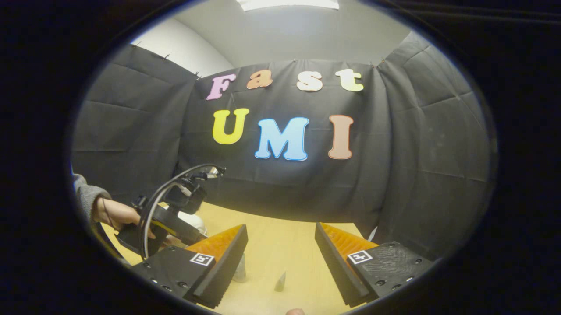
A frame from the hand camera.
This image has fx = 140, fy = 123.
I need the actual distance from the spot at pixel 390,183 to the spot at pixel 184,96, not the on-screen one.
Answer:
~185.9 centimetres
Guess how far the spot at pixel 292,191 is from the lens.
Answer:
~78.6 centimetres
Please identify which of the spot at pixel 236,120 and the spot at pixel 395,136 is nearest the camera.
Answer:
the spot at pixel 395,136
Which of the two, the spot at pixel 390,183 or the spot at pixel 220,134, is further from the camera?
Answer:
the spot at pixel 220,134
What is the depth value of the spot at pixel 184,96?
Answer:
~98.0 centimetres
